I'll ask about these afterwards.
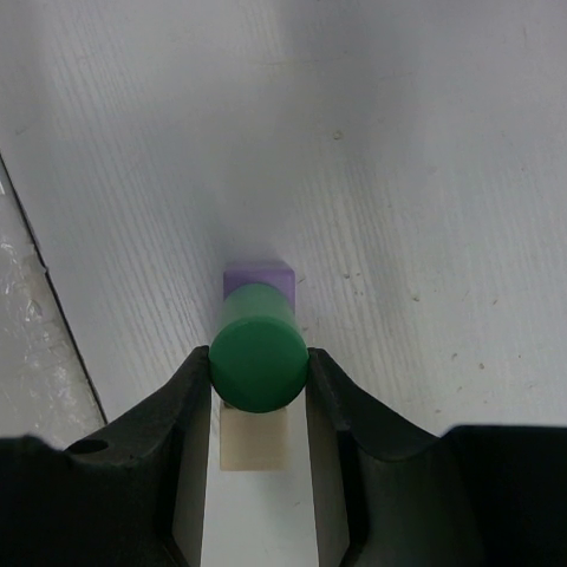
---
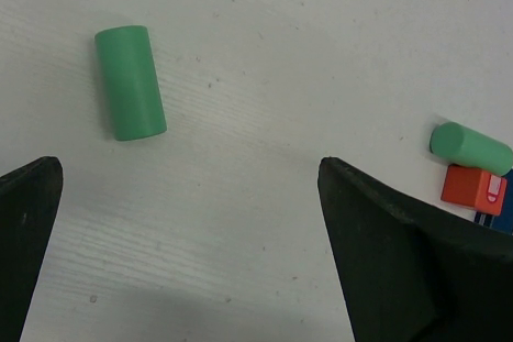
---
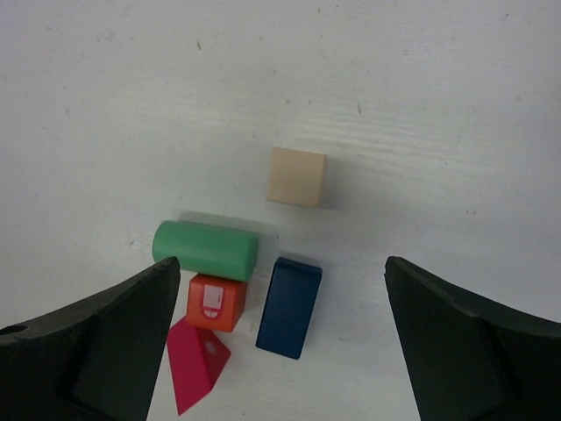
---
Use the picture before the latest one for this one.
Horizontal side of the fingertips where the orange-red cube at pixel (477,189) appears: right
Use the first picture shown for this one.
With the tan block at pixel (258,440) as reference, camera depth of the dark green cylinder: closer.
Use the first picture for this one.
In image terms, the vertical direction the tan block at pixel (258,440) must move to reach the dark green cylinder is up.
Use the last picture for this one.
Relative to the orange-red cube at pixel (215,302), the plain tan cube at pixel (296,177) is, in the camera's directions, 48 millimeters right, 72 millimeters up and 15 millimeters back.
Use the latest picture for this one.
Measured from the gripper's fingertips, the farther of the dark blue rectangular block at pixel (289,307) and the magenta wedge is the magenta wedge.
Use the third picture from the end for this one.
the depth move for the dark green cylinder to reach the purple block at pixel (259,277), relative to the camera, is farther
